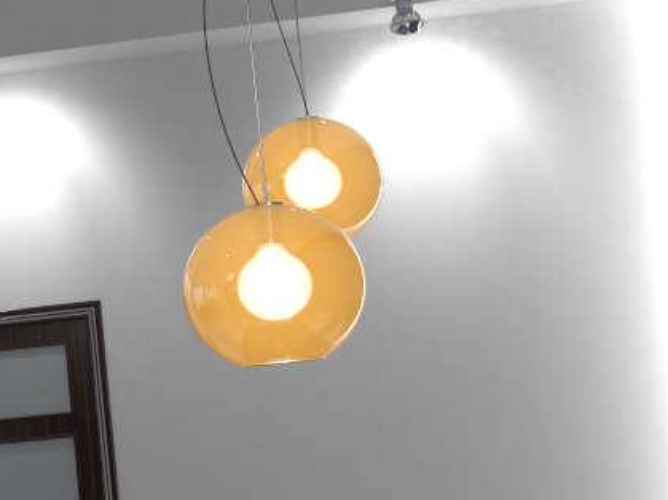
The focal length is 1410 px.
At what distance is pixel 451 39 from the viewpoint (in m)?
6.71

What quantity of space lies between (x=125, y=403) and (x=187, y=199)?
1.02 m

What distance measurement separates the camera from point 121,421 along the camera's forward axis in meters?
6.71

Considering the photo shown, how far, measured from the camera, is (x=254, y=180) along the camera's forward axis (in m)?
3.51

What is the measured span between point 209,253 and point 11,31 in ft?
14.1

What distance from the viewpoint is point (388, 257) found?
21.8 feet

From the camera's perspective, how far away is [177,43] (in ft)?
22.0

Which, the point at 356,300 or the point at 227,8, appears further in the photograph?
the point at 227,8

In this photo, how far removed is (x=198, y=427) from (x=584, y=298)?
191cm

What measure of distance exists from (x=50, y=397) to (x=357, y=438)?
151 cm

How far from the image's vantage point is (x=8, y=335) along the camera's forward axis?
684 cm

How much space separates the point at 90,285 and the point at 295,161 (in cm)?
354

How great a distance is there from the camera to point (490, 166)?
663 centimetres

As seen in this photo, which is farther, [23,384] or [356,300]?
[23,384]

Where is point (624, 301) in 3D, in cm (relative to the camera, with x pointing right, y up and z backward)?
(133, -24, -649)

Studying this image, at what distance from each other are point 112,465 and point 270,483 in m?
0.76

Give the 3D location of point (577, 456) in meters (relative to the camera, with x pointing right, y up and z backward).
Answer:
(1.12, -0.95, -6.44)

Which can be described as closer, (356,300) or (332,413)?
(356,300)

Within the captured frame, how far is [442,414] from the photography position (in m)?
6.54

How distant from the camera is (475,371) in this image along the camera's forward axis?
21.5 ft

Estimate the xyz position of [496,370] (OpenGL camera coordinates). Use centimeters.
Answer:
(75, -56, -653)
